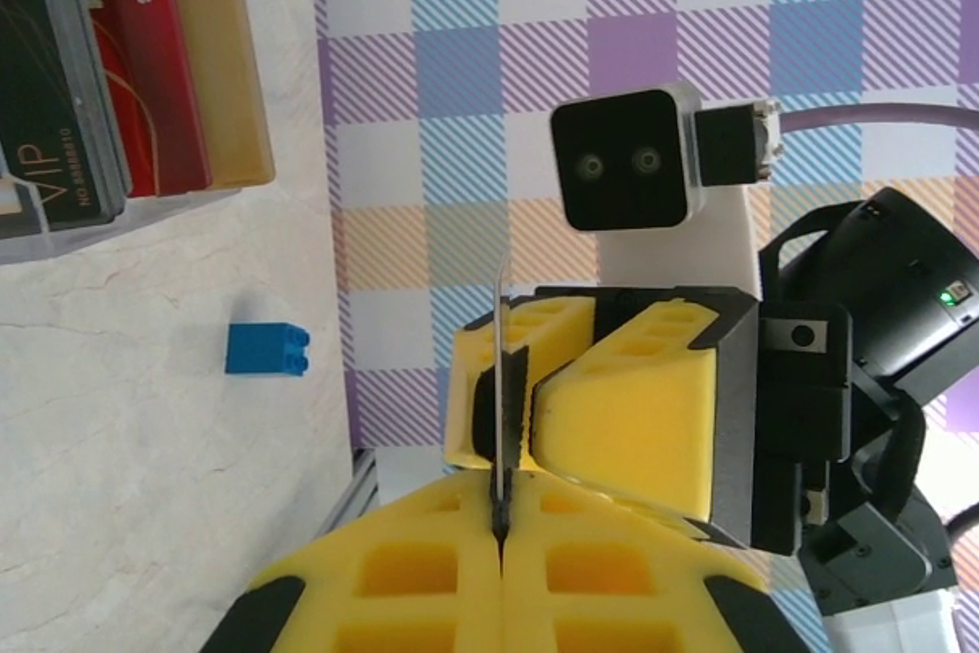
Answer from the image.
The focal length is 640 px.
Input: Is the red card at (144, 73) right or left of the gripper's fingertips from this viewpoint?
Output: left
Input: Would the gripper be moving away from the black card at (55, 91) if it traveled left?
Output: no
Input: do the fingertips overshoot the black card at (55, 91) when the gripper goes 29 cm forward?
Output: yes
